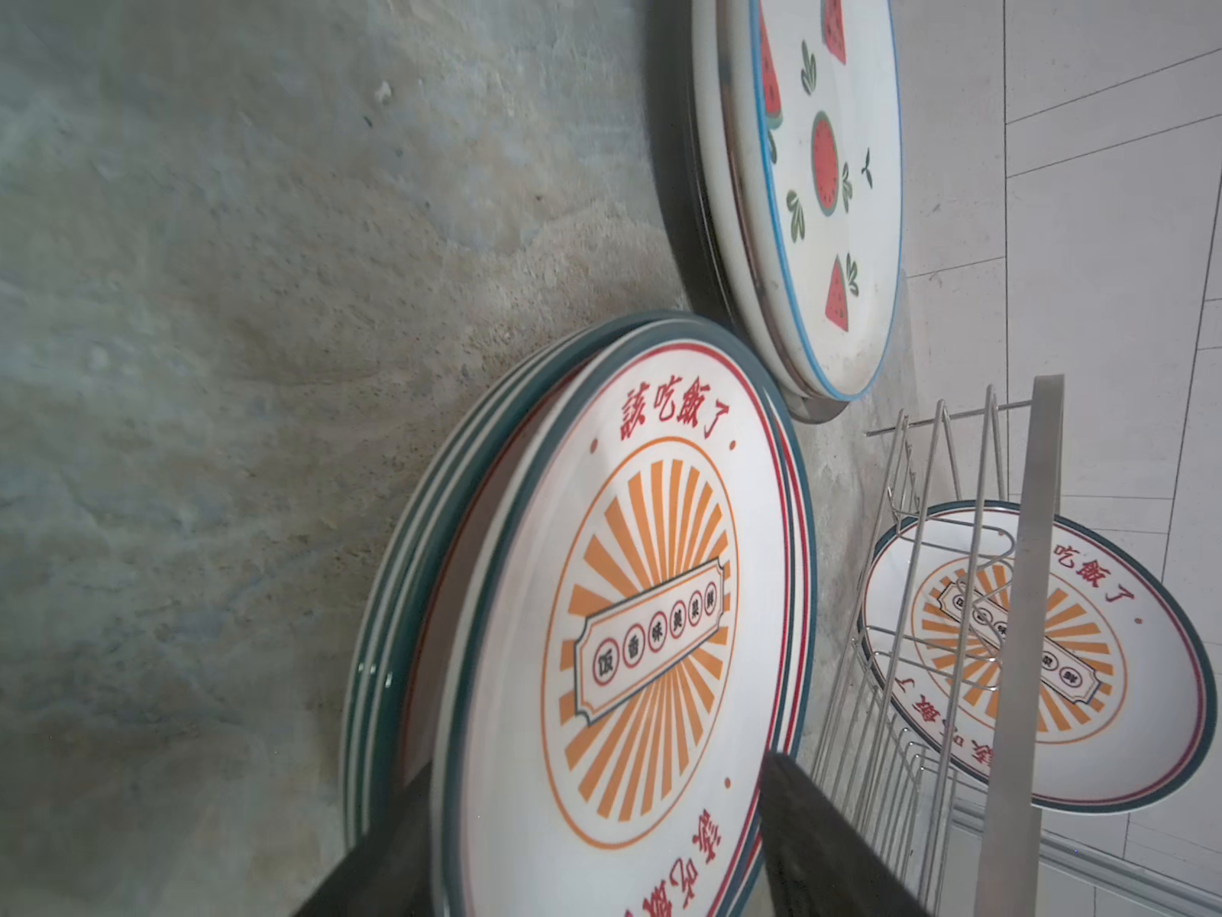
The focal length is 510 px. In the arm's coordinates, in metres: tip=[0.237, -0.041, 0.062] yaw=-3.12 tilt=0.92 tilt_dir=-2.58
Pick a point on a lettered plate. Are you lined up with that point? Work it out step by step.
Lettered plate: pixel (1126, 685)
Going straight down, the gripper lands at: (504, 730)
Gap right in the image ≈ 0.338 m
Gap up in the image ≈ -0.061 m (as if seen from straight overhead; perspective puts the point's pixel above the landing spot)
Image right, in the arm's axes = (cos(yaw), sin(yaw)) = (cos(-3.12), sin(-3.12)) = (-1.000, -0.022)
Image up, in the arm's axes = (-sin(yaw), cos(yaw)) = (0.022, -1.000)
Move = gap right * image right + gap up * image up = 0.338 * (-1.000, -0.022) + (-0.061) * (0.022, -1.000) = (-0.339, 0.054) m
Target = tip + move = (0.237, -0.041) + (-0.339, 0.054) = (-0.102, 0.013) m
Distance to move = sqrt((-0.339)^2 + 0.054^2) = 0.343 m
Lined up (within 0.02 m)? 0.343 >= 0.02, so no
